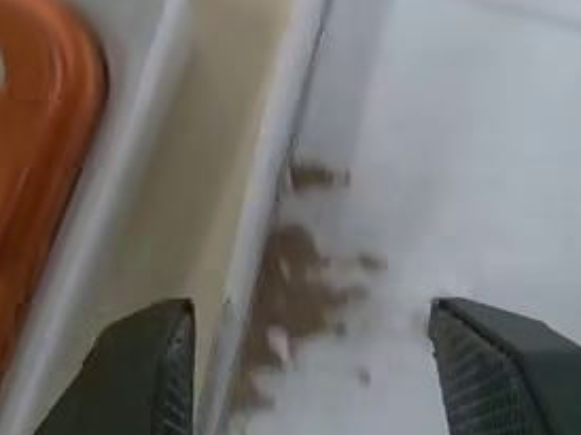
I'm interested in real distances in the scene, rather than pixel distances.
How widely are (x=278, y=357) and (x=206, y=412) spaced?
13 mm

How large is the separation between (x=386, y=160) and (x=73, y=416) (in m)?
0.068

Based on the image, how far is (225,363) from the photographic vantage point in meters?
0.118

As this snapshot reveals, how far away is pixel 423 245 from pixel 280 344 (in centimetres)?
2.5

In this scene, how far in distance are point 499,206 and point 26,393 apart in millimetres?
72

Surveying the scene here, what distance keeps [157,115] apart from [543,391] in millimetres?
67

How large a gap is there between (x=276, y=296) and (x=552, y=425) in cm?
5.6

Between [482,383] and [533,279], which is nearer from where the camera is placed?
[482,383]

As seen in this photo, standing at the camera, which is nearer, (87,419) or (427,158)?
(87,419)

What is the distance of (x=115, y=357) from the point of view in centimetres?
7.8

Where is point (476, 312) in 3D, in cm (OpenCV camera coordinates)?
(2.0, 1.0, 9.2)

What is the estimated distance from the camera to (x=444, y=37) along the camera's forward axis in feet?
0.418

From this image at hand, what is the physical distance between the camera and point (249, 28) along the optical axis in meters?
0.125

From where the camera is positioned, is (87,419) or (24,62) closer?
(87,419)

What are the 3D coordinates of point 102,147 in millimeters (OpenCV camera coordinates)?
(-25, -9, 111)

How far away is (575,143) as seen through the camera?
0.127 m

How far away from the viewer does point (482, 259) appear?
0.123 m

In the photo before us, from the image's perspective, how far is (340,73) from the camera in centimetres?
12.5

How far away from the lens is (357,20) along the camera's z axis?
0.127m

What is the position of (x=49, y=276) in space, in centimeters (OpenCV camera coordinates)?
(-3.2, 0.8, 10.8)

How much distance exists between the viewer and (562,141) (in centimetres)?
12.7
